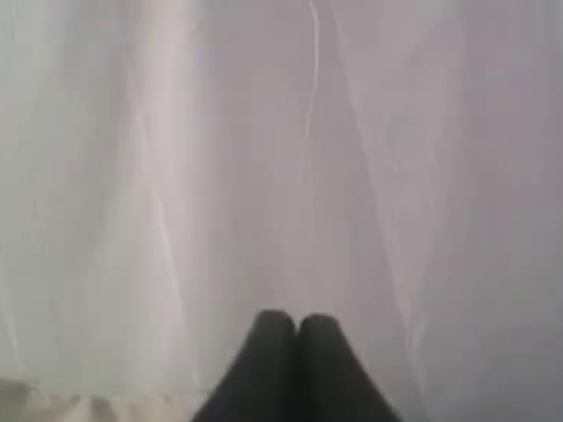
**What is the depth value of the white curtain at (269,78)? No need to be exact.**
73 cm

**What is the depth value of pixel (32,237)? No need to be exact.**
80 cm

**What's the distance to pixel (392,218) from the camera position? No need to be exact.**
73 cm

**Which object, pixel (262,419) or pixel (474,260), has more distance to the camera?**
Pixel (474,260)

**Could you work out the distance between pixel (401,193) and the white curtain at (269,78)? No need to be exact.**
18 cm

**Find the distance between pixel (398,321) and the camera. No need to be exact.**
75 cm

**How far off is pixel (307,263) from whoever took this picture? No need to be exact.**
75 cm

